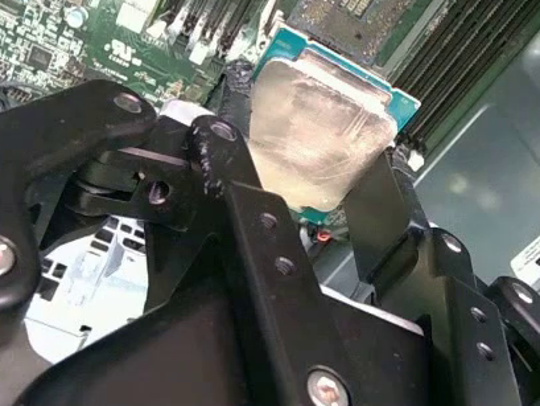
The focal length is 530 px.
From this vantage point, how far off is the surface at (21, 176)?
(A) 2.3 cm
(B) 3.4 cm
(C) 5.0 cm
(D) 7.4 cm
D

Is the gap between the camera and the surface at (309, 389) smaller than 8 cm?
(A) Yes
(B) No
A

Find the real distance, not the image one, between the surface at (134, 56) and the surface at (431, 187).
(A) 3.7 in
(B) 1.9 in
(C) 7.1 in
C

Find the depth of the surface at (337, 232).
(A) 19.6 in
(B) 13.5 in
B

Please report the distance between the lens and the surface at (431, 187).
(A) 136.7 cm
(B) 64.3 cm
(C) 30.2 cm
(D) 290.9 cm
C

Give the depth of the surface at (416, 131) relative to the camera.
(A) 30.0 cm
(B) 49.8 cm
A

